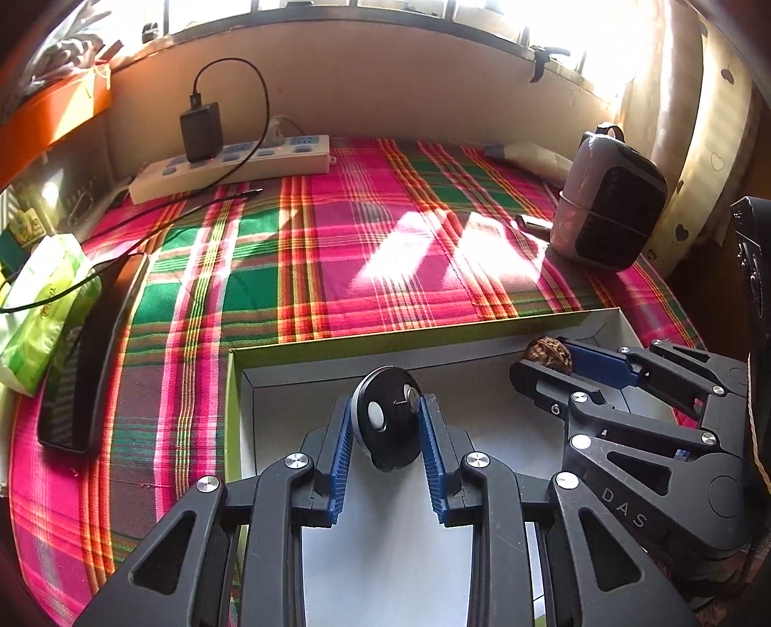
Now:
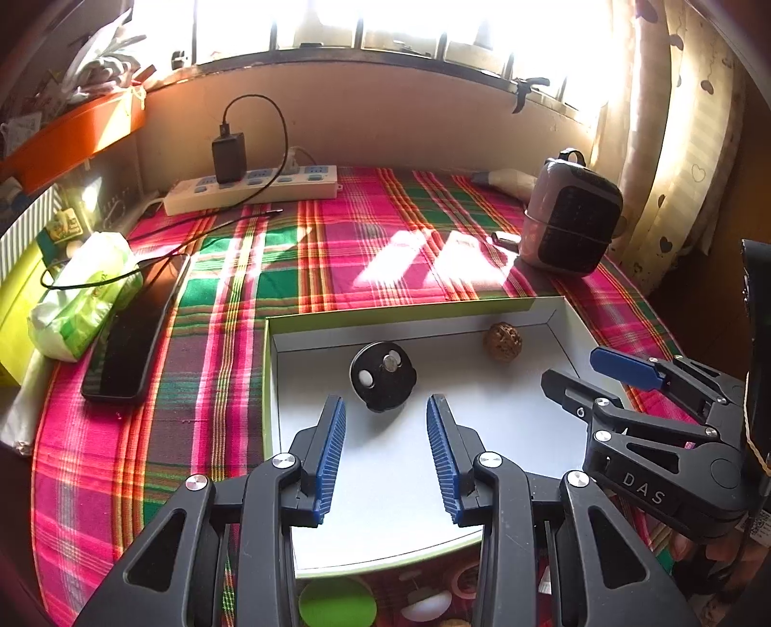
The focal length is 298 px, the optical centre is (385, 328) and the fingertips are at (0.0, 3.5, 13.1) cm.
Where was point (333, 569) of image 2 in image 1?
out of view
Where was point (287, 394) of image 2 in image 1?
[267, 443]
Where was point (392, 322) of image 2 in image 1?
[403, 350]
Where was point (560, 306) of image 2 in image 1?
[612, 320]
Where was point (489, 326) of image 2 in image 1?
[529, 343]
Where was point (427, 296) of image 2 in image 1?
[448, 302]
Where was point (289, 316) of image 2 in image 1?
[263, 347]
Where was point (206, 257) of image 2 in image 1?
[168, 254]
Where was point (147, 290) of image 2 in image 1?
[105, 298]
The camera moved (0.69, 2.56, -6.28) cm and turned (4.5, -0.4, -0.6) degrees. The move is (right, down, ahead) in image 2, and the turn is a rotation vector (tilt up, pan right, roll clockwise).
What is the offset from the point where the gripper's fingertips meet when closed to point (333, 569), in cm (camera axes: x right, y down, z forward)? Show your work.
In image 1: out of view, so can't triangulate
Estimated depth ~ 9.1 cm
Right of the camera ~ -2.2 cm
Down from the camera ~ 9.9 cm
Offset = (right, down, depth) - fingertips = (-2.2, 9.9, 9.1) - (0.0, 3.5, 13.1) = (-2.2, 6.4, -4.0) cm
If I closed now, would that point be between the fingertips? no
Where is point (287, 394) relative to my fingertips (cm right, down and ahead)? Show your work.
In image 1: (267, 443)
Lens distortion: too large to triangulate
Estimated depth ~ 17.9 cm
Right of the camera ~ -6.2 cm
Down from the camera ~ 4.2 cm
Offset = (right, down, depth) - fingertips = (-6.2, 4.2, 17.9) - (0.0, 3.5, 13.1) = (-6.2, 0.7, 4.8) cm
If I closed now, would that point be between the fingertips? no
